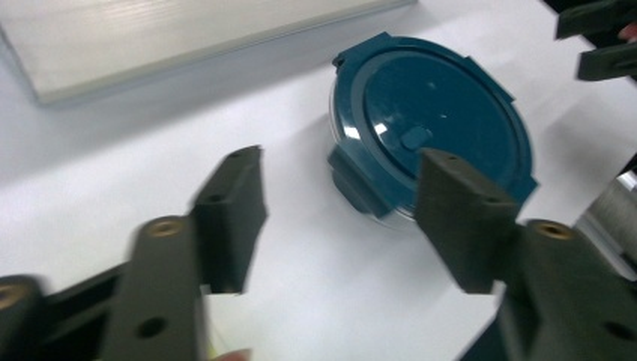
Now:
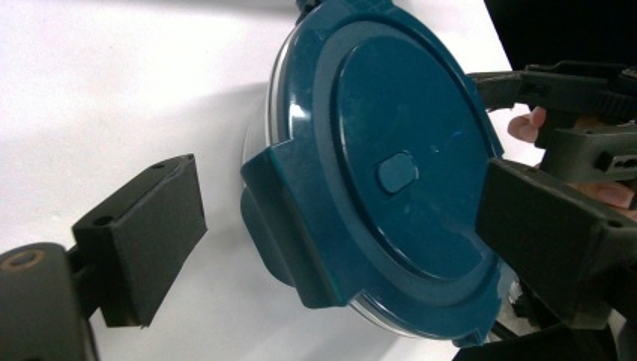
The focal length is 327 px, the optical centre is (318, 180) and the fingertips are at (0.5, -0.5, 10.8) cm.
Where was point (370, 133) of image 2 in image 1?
[392, 120]
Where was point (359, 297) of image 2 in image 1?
[405, 206]
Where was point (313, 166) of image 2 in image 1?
[362, 148]
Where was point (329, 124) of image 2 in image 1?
[365, 123]
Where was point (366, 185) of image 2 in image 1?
[396, 149]
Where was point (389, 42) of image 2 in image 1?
[395, 62]
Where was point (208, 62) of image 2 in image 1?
[293, 113]
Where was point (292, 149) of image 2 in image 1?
[348, 143]
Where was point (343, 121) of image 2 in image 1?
[373, 119]
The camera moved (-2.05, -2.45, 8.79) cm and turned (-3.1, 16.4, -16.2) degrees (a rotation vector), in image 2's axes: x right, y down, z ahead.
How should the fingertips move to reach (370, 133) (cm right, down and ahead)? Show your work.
Same point in image 1: (392, 120)
Lens distortion: small
Without the rotation = (392, 120) rotated by (3.1, -16.4, 16.2) degrees = (315, 113)
Parallax in x = 315 - 370 = -55 px
Pixels from centre = 315 - 318 = -3 px
Depth = (focal length * move right - pixels from centre * move ahead) / parallax = (327 * (-2.05) - (-3) * 8.79) / (-55) = (-670.35 - (-26.37)) / (-55) = -643.98 / (-55) = 11.7 cm
Right of the camera = (x - centre x) * depth / focal length = (370 - 318) * 11.7 / 327 = 1.9 cm
Down from the camera = (y - centre y) * depth / focal length = (133 - 180) * 11.7 / 327 = -1.7 cm
From the fingertips = (right, down, depth) - fingertips = (1.9, -1.7, 11.7) - (0.5, -0.5, 10.8) = (1.4, -1.2, 0.9) cm
Would closing now pinch that exact spot? maybe
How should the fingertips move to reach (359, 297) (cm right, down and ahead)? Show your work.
Same point in image 1: (405, 206)
Lens distortion: small
Without the rotation = (405, 206) rotated by (3.1, -16.4, 16.2) degrees = (303, 197)
Parallax in y = 197 - 297 = -100 px
Pixels from centre = 197 - 180 = 17 px
Depth = (focal length * move down - pixels from centre * move ahead) / parallax = (327 * (-2.45) - 17 * 8.79) / (-100) = (-801.15 - 149.43) / (-100) = -950.58 / (-100) = 9.5 cm
Right of the camera = (x - centre x) * depth / focal length = (359 - 318) * 9.5 / 327 = 1.2 cm
Down from the camera = (y - centre y) * depth / focal length = (297 - 180) * 9.5 / 327 = 3.4 cm
From the fingertips = (right, down, depth) - fingertips = (1.2, 3.4, 9.5) - (0.5, -0.5, 10.8) = (0.7, 3.9, -1.3) cm
Would closing now pinch that exact spot? no
